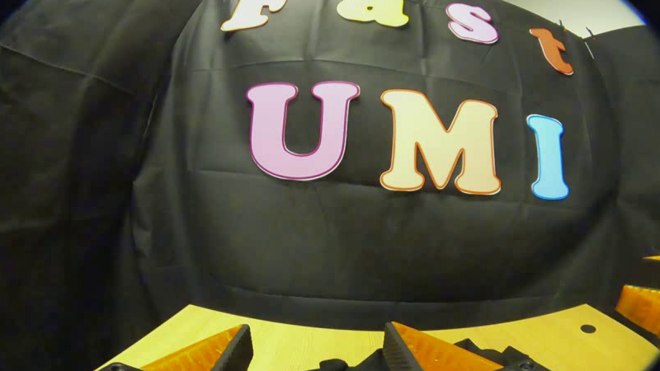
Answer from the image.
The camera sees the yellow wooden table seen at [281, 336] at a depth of 388 mm.
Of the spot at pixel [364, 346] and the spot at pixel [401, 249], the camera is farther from the spot at pixel [401, 249].
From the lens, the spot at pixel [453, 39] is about 626 mm away.
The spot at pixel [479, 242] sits 590 mm from the camera.
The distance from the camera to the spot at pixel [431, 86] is 624 mm.
